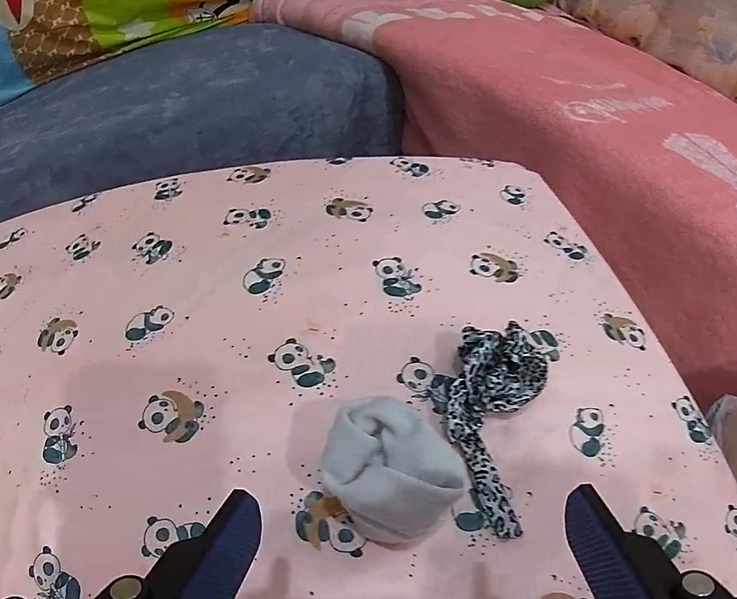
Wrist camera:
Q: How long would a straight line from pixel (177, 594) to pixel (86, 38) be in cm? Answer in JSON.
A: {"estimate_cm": 86.6}
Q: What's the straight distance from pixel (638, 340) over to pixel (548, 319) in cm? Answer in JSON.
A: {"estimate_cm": 6.9}
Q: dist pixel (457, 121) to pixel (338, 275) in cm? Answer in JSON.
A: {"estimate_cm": 36.8}
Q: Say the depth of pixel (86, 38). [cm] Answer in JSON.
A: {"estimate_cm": 59.5}
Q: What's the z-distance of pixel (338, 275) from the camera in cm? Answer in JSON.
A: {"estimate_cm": 29.3}
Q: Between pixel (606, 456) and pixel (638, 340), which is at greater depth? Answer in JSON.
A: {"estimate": "pixel (638, 340)"}
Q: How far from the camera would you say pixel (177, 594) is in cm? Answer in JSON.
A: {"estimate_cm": 6.8}
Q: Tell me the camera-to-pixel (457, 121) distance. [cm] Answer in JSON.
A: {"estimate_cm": 56.1}
